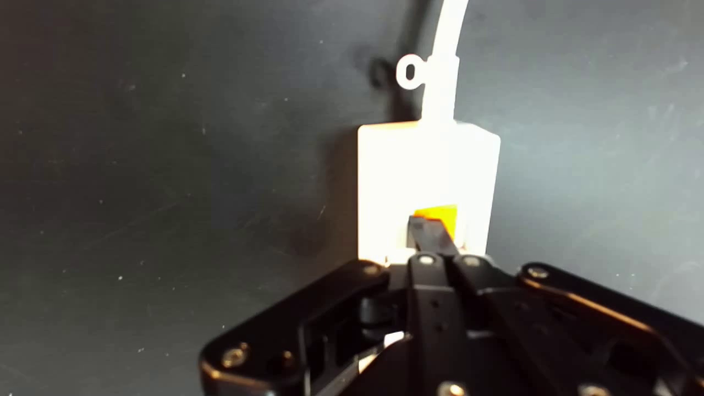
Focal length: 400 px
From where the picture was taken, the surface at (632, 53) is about 22.2 cm away.
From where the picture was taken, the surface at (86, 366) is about 18.6 cm away.
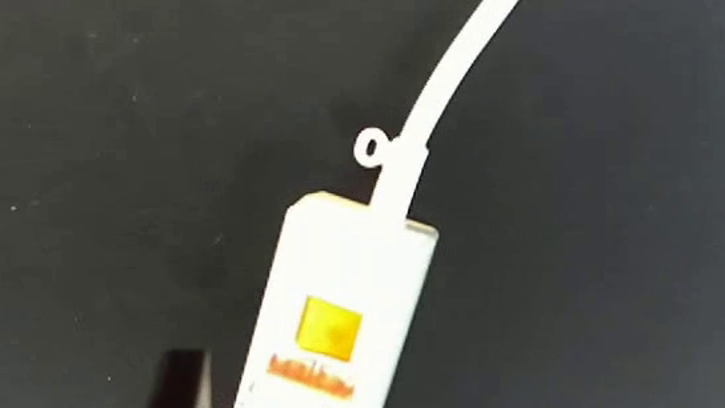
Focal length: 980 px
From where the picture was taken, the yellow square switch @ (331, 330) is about 35.9 cm away.
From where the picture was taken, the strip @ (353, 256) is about 35.5 cm away.
